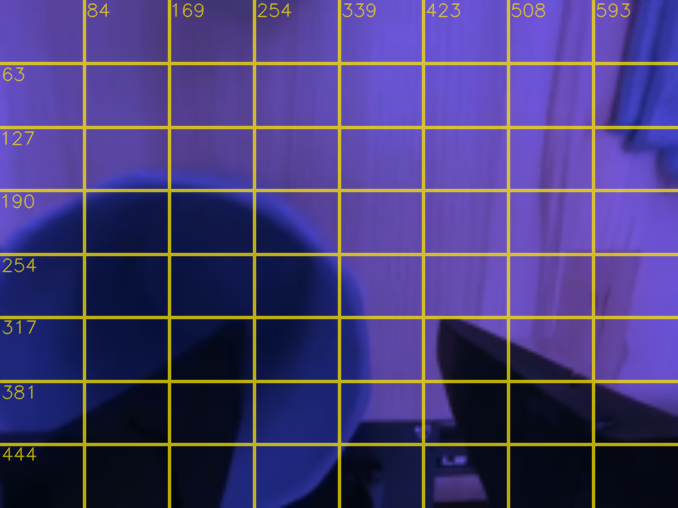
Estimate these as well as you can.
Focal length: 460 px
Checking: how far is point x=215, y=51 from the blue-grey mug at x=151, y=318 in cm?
11.0 centimetres

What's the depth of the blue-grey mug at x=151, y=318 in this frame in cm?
18.3 centimetres

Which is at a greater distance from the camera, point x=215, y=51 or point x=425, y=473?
point x=425, y=473

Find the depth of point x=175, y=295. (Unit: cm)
19.2 centimetres

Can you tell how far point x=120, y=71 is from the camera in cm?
17.2 centimetres

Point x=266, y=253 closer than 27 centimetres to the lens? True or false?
true

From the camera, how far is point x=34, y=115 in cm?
17.2 centimetres

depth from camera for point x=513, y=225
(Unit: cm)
25.6 centimetres

